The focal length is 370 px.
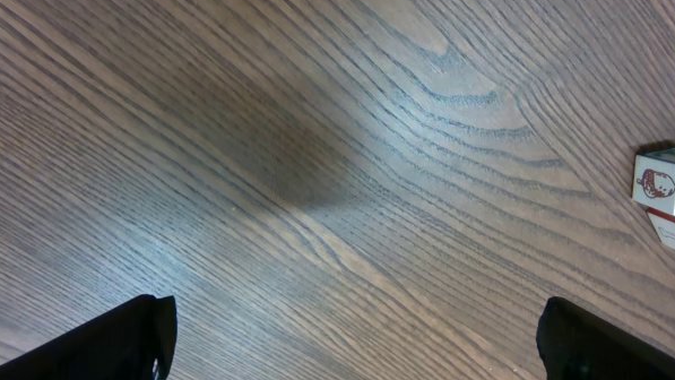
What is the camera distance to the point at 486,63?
0.203m

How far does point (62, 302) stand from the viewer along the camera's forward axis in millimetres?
219

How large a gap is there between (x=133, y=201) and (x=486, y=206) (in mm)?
209

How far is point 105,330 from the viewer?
0.078 meters

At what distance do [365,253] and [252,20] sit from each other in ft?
0.481

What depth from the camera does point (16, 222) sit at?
0.203 meters

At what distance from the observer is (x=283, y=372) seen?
0.250 meters

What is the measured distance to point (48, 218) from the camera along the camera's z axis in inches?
8.02

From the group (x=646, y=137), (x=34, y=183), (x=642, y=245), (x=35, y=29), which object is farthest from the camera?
(x=642, y=245)

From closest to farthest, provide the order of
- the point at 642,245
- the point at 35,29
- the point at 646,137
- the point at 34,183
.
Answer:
1. the point at 35,29
2. the point at 34,183
3. the point at 646,137
4. the point at 642,245

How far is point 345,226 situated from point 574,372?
0.155 metres

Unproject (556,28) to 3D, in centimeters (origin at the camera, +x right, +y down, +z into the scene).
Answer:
(12.2, -9.0, 20.0)

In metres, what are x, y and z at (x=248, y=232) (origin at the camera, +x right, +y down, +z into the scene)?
(-0.053, 0.025, 0.218)

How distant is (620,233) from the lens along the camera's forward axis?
0.244 meters

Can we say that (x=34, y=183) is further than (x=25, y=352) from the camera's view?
No

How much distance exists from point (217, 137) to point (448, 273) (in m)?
0.166

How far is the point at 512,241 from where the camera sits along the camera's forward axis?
238 mm

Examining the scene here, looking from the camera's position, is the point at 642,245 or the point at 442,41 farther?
the point at 642,245

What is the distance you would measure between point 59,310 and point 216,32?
0.188 meters

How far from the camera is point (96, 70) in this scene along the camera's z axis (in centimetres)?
18.4

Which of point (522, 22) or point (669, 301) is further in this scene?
point (669, 301)

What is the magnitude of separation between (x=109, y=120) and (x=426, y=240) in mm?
193

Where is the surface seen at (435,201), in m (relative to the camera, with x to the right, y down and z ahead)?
(0.060, 0.007, 0.224)
